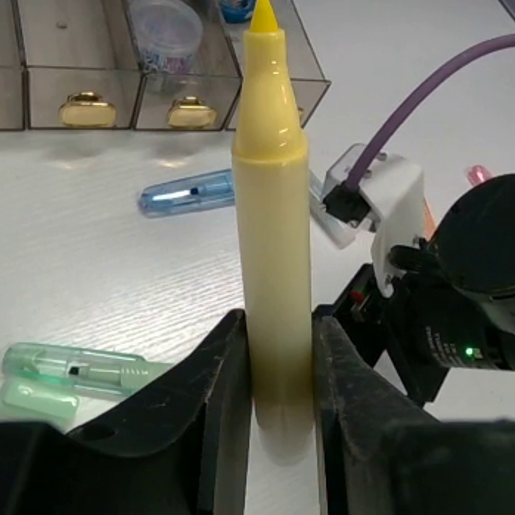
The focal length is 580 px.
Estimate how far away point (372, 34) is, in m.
0.649
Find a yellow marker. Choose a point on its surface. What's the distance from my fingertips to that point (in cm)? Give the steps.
Where the fingertips would meet: at (283, 325), depth ~ 14.9 cm
Yellow marker: at (270, 151), depth ~ 10.0 cm
Forward = object depth - fingertip depth = 10.0 - 14.9 = -4.9 cm
Right of the fingertips ~ 0.0 cm
Down from the fingertips ~ -3.5 cm
Distance = sqrt(forward**2 + right**2 + down**2) = sqrt((-4.9)**2 + 0.0**2 + (-3.5)**2) = 6.0 cm
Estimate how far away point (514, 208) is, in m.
0.237
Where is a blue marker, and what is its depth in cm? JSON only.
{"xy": [208, 191], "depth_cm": 45.7}
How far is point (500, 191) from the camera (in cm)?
24.4
